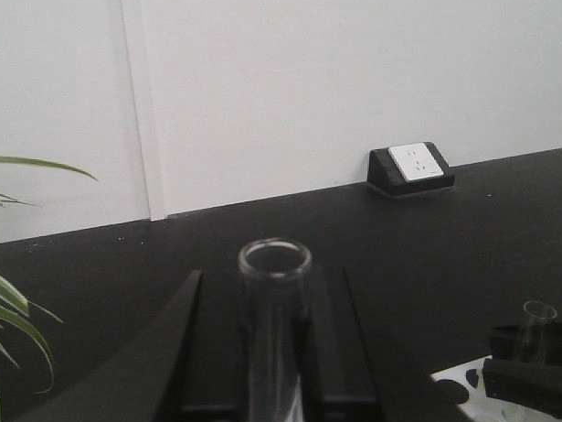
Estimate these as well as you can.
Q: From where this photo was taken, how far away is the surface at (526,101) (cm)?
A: 101.7 cm
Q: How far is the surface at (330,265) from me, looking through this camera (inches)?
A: 25.6 in
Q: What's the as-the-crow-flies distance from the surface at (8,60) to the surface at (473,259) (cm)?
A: 71.0 cm
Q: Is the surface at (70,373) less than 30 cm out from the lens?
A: no
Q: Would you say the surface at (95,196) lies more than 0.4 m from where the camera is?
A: yes
